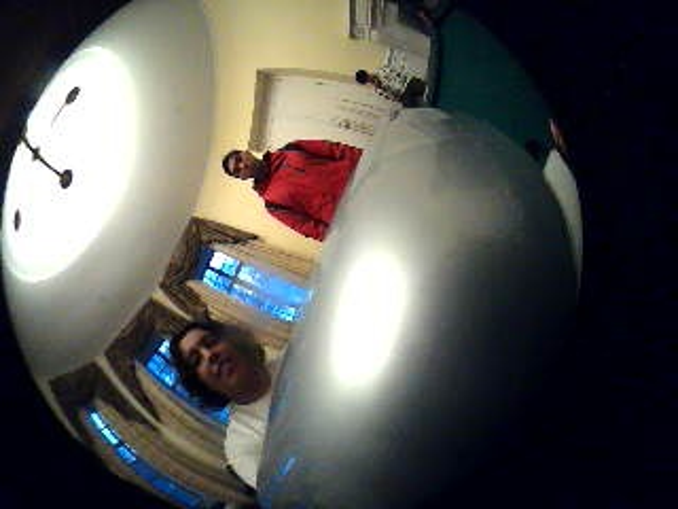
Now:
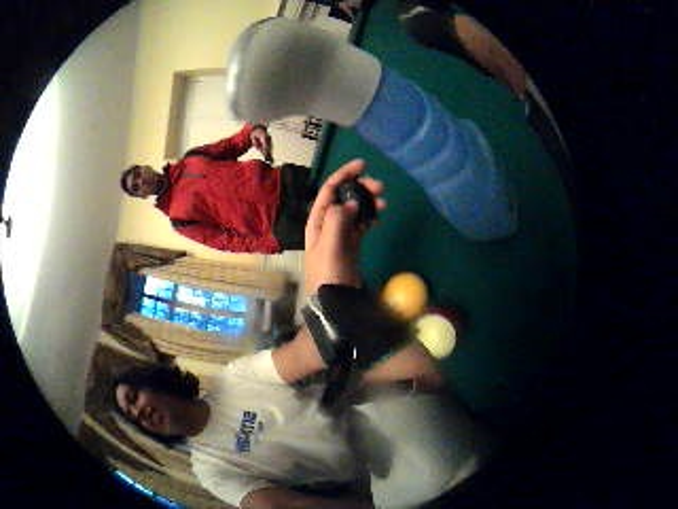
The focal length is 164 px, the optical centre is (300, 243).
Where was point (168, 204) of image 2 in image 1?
[265, 189]
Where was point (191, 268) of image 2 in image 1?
[260, 251]
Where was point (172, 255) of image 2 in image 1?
[245, 236]
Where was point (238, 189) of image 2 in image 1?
[331, 186]
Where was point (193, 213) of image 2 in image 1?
[288, 200]
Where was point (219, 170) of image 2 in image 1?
[316, 167]
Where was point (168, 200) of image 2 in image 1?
[266, 185]
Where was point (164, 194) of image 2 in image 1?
[262, 179]
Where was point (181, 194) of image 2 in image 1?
[278, 181]
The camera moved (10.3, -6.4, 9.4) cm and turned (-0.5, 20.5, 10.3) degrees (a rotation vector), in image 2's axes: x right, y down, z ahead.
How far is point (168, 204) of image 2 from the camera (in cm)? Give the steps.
Same point in image 1: (265, 189)
Lens distortion: too large to triangulate
Depth by eye ~ 67.7 cm
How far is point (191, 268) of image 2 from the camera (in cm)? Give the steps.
Same point in image 1: (260, 251)
Lens distortion: too large to triangulate
Depth by eye ~ 204.0 cm
